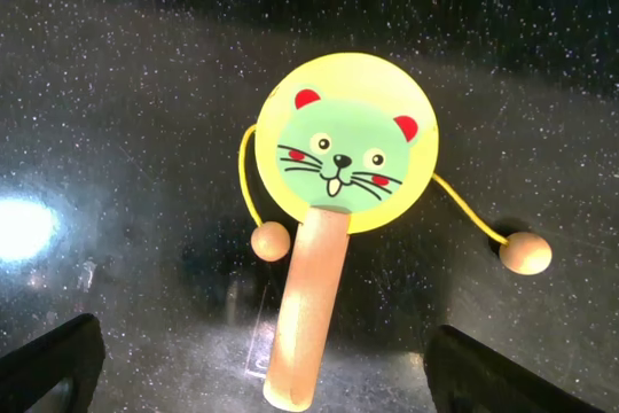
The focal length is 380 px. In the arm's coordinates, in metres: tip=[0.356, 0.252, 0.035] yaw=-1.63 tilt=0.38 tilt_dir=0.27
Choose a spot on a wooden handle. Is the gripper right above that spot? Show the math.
Wooden handle: at (307, 310)
Where the gripper would land: (273, 312)
Error right in the image ≈ 0.010 m
Error up in the image ≈ 0.003 m
Image right, in the arm's axes = (cos(yaw), sin(yaw)) = (cos(-1.63), sin(-1.63)) = (-0.059, -0.998)
Image up, in the arm's axes = (-sin(yaw), cos(yaw)) = (0.998, -0.059)
Move = error right × image right + error up × image up = 0.010 × (-0.059, -0.998) + 0.003 × (0.998, -0.059) = (0.002, -0.010) m
New position = tip + move = (0.356, 0.252) + (0.002, -0.010) = (0.358, 0.242) m
Length of the move = √(0.002² + (-0.010)²) = 0.010 m
Lined up (within 0.02 m)? 0.010 < 0.02, so yes
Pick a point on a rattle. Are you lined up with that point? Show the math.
Rattle: at (344, 218)
Where the gripper would land: (273, 312)
Error right in the image ≈ 0.018 m
Error up in the image ≈ 0.027 m
Image right, in the arm's axes = (cos(yaw), sin(yaw)) = (cos(-1.63), sin(-1.63)) = (-0.059, -0.998)
Image up, in the arm's axes = (-sin(yaw), cos(yaw)) = (0.998, -0.059)
Move = error right × image right + error up × image up = 0.018 × (-0.059, -0.998) + 0.027 × (0.998, -0.059) = (0.026, -0.020) m
New position = tip + move = (0.356, 0.252) + (0.026, -0.020) = (0.382, 0.232) m
Length of the move = √(0.026² + (-0.020)²) = 0.033 m
Lined up (within 0.02 m)? 0.033 ≥ 0.02, so no
